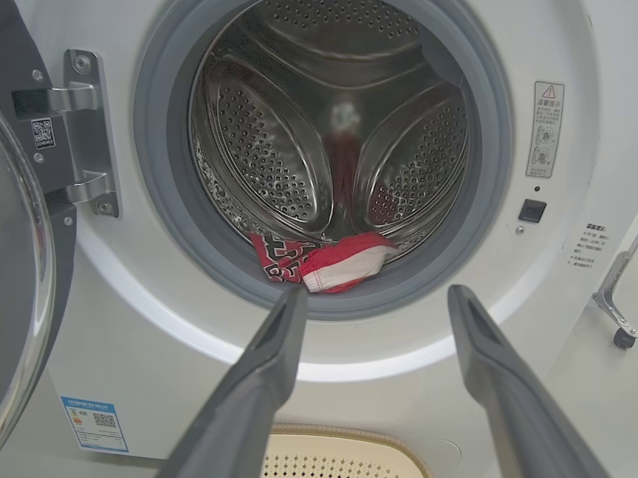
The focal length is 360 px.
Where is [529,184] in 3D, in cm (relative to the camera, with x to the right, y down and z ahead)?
(17.8, -4.5, 28.4)

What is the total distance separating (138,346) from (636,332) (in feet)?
3.606

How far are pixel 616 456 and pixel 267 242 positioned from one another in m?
0.718

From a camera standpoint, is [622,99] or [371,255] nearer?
[622,99]

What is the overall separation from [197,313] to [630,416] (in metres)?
0.854

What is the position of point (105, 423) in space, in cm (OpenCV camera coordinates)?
(-24.4, 21.2, 43.9)

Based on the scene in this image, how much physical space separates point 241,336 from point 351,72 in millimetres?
362

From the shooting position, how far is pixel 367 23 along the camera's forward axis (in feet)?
1.449

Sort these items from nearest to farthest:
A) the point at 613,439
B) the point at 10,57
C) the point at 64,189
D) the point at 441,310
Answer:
the point at 10,57
the point at 64,189
the point at 441,310
the point at 613,439

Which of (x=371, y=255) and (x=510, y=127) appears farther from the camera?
(x=371, y=255)

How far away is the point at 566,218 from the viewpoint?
11.13 inches

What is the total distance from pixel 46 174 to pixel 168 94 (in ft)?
0.322

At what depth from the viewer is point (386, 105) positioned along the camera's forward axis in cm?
50.1

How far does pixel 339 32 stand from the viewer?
17.86 inches

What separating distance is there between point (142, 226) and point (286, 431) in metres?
0.270

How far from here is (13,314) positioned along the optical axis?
0.207 metres

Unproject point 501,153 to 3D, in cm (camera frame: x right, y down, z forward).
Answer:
(14.7, -6.8, 27.1)

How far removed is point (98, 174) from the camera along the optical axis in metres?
0.312

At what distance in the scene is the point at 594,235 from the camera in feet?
0.919

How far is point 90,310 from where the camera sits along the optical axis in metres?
0.362

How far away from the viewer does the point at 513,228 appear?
303 mm

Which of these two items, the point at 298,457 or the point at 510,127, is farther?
the point at 298,457

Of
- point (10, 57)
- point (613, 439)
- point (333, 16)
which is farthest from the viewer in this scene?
point (613, 439)
